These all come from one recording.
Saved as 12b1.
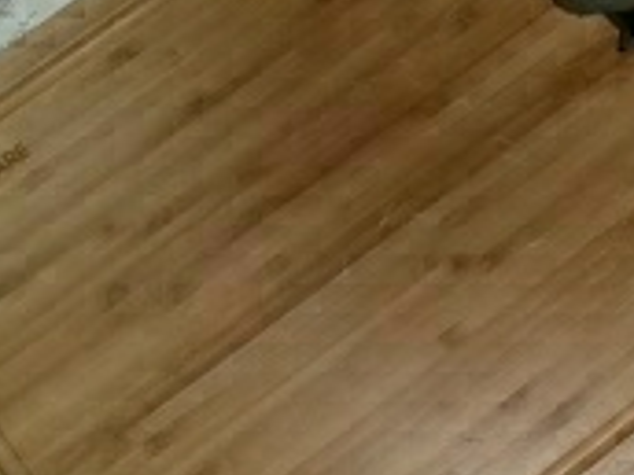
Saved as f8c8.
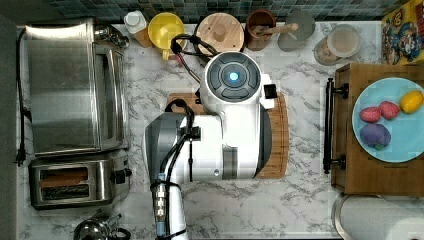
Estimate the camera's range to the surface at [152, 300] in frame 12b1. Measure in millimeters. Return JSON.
{"estimate_mm": 468}
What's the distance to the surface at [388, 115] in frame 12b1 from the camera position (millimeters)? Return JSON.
{"estimate_mm": 467}
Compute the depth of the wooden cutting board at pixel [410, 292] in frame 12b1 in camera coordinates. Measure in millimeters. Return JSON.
{"estimate_mm": 452}
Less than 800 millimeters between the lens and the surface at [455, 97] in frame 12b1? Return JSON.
{"estimate": true}
